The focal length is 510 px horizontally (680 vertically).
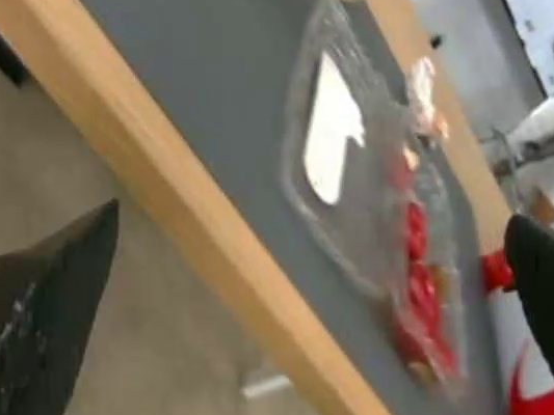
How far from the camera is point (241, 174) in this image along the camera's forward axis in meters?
0.28

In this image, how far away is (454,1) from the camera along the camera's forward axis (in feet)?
10.65

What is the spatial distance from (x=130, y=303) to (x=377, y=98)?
2.584 ft

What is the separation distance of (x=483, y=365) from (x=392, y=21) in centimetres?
35.3

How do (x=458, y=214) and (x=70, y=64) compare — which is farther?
(x=458, y=214)

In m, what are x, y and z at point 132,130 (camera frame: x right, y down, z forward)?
(-0.064, -0.025, 0.223)

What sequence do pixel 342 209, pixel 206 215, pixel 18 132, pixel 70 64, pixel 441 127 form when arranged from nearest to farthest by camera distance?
pixel 70 64, pixel 206 215, pixel 342 209, pixel 441 127, pixel 18 132

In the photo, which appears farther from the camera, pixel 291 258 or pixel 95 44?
pixel 291 258

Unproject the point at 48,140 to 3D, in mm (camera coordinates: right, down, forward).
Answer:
(-498, -109, 1097)

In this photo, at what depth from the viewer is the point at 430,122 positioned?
23.26 inches

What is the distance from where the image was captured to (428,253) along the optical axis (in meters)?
0.43

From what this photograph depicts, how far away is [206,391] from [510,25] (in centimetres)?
277.4

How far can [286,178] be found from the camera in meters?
0.31

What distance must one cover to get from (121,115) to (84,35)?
0.03 meters

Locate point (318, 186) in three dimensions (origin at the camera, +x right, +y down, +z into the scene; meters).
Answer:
(0.027, -0.010, 0.339)

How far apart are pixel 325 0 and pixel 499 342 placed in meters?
0.35

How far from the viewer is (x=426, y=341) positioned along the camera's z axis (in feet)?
1.16

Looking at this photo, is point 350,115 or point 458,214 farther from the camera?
point 458,214

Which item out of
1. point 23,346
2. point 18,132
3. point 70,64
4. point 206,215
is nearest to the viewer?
point 23,346

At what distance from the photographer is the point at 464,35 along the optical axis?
3.35 meters

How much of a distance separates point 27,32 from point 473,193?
68.0 cm

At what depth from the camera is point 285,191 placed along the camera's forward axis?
1.016ft

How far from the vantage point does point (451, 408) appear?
0.41m
